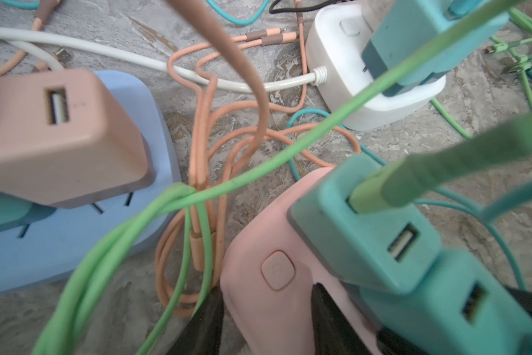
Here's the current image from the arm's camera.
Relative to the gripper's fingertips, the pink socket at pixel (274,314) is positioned 4 millimeters to the right, 2 millimeters down and 6 millimeters back.
